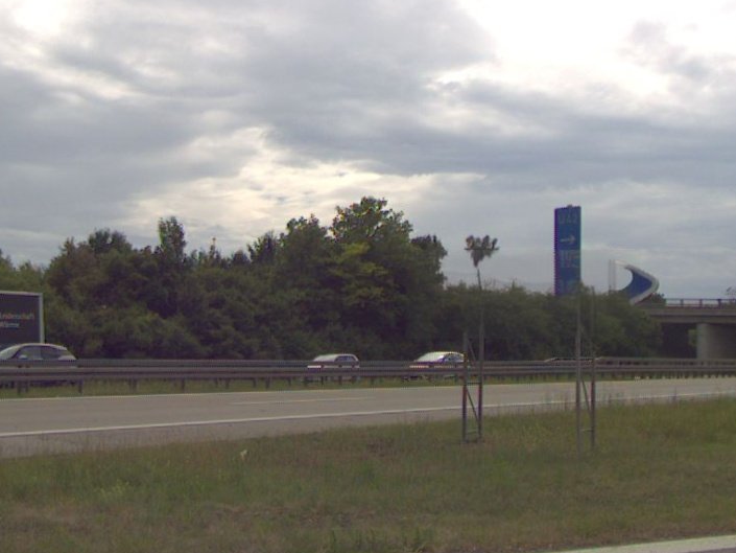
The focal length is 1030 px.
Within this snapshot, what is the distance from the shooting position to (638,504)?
932cm

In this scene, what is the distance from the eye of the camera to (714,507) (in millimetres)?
8867

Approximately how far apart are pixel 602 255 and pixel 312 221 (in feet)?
187

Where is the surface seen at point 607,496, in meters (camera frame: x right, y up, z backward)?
(2.13, -1.92, -9.72)

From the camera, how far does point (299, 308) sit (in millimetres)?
66356

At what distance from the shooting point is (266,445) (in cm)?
1361

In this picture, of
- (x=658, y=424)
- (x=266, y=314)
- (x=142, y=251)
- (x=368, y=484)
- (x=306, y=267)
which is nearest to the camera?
(x=368, y=484)

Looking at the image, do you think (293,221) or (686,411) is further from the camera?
(293,221)

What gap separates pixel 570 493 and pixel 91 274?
48.8 metres

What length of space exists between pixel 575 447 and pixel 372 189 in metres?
63.3

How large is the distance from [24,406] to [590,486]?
11.9 m

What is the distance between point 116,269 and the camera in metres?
59.7

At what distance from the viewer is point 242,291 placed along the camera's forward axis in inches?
2531

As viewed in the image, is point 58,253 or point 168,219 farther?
point 168,219

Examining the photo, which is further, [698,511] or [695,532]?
[698,511]

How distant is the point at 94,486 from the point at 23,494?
731mm

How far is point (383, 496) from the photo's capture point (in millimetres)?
9420

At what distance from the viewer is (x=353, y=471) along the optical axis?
36.1 ft

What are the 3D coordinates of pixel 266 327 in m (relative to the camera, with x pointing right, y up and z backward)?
(-6.38, -3.01, -63.43)

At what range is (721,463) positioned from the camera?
40.8ft

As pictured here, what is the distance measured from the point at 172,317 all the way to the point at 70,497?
155ft

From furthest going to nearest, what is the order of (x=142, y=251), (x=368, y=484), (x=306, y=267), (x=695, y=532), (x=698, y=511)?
1. (x=306, y=267)
2. (x=142, y=251)
3. (x=368, y=484)
4. (x=698, y=511)
5. (x=695, y=532)

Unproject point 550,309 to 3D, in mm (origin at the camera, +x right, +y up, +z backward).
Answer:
(2595, -482, -15555)
